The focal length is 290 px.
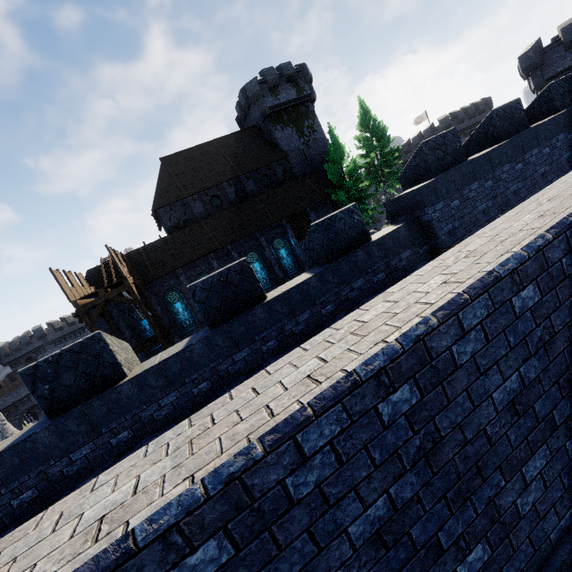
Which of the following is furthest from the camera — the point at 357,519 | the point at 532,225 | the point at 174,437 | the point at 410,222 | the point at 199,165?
the point at 199,165

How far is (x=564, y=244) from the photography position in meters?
2.61

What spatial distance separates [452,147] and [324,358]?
27.4 feet

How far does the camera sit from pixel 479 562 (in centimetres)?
223

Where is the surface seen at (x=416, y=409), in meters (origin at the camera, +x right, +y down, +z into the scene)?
(0.94, 0.89, 2.04)

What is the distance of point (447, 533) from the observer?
2129 millimetres

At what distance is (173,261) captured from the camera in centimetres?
2502

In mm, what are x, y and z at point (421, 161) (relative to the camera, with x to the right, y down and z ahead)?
(3714, -3419, 7844)

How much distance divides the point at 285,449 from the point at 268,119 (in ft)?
116

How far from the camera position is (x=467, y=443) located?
7.23ft

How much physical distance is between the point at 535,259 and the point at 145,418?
593 centimetres

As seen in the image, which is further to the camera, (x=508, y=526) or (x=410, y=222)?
(x=410, y=222)

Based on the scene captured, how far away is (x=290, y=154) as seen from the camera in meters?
32.0

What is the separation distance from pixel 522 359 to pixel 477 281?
0.80 metres

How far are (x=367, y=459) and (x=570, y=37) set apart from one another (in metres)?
39.5

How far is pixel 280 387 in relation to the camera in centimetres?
218

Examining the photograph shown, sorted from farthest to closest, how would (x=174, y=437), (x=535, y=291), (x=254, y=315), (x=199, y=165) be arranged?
(x=199, y=165), (x=254, y=315), (x=535, y=291), (x=174, y=437)

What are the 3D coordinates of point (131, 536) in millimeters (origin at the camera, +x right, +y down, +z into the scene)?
(-794, 1292, 1474)

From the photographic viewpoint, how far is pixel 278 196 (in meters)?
29.3

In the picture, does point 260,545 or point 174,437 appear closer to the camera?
point 260,545

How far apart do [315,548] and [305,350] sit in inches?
52.3

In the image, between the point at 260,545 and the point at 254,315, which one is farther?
the point at 254,315

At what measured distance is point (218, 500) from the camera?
1591 millimetres
